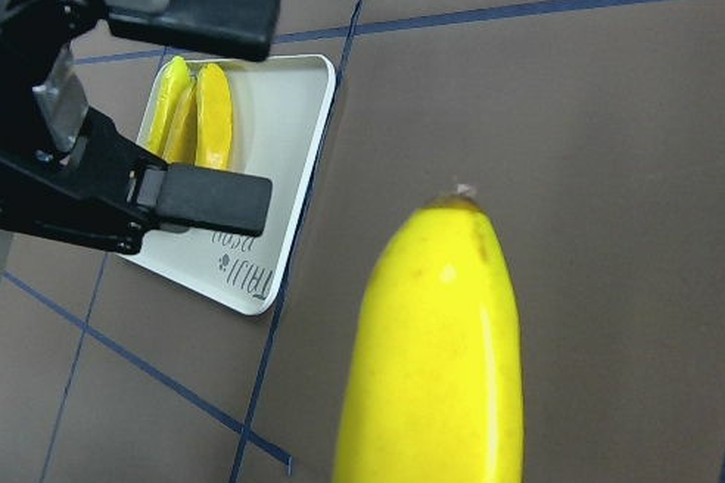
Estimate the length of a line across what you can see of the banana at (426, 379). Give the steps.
Physical size: about 3.4 cm
Endpoints: (349, 374), (521, 387)
Size in pixels = sqrt((521 - 349)^2 + (387 - 374)^2) = 172 px
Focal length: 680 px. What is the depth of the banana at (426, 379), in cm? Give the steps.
Distance = focal length * physical size / size in pixels = 680 * 3.4 / 172 = 13.4 cm
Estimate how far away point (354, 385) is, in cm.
13.8
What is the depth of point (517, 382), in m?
0.131
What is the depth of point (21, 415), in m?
1.019
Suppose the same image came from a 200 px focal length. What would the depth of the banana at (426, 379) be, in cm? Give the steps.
Distance = focal length * physical size / size in pixels = 200 * 3.4 / 172 = 4.0 cm
